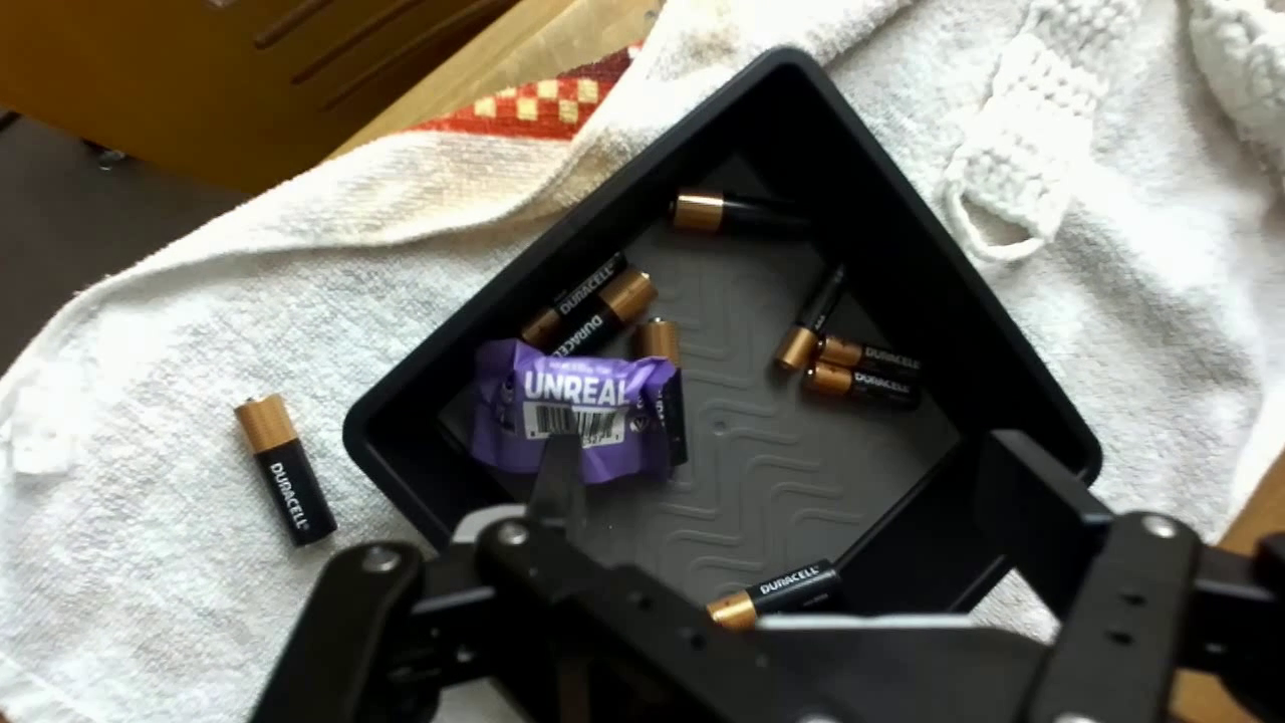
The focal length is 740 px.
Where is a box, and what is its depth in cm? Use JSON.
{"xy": [818, 478], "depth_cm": 26.8}
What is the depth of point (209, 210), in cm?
93.3
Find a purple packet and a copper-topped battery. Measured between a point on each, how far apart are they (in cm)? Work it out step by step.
Purple packet: pixel (546, 395), depth ≈ 21.5 cm
Copper-topped battery: pixel (796, 347), depth ≈ 25.3 cm
Offset across the image ≈ 8.2 cm
Depth offset = 25.3 − 21.5 = 3.8 cm
Total distance = √(offset across the image² + depth offset²) = √(8.2² + 3.8²) = 9.0 cm
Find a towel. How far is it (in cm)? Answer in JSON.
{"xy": [1041, 111], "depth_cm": 26.8}
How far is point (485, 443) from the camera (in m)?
0.233
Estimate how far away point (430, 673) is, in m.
0.111
